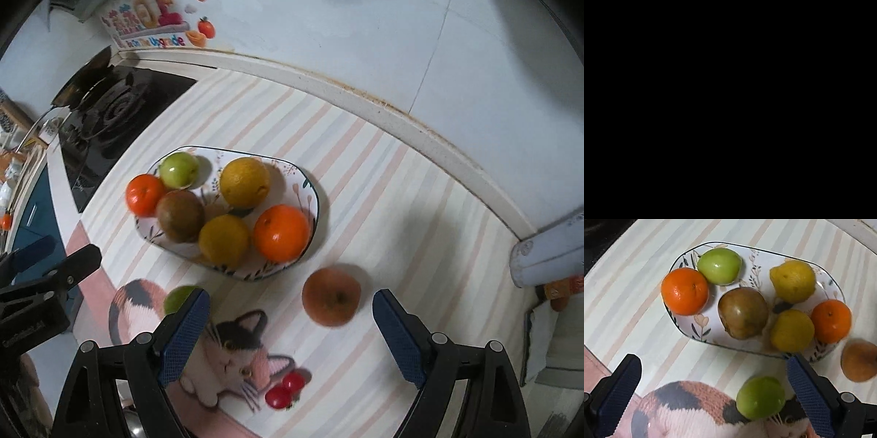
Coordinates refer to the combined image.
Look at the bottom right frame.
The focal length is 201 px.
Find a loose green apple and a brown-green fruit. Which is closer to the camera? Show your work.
Loose green apple: at (760, 398), depth: about 20.4 cm
Brown-green fruit: at (743, 313), depth: about 22.5 cm
Compare the depths: 20.4 < 22.5
Closer to the camera: loose green apple
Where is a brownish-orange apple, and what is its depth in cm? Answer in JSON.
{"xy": [860, 361], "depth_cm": 21.2}
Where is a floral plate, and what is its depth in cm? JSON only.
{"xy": [691, 321], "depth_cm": 27.6}
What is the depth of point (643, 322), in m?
0.289
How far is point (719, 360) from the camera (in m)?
0.269
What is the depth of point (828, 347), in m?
0.246
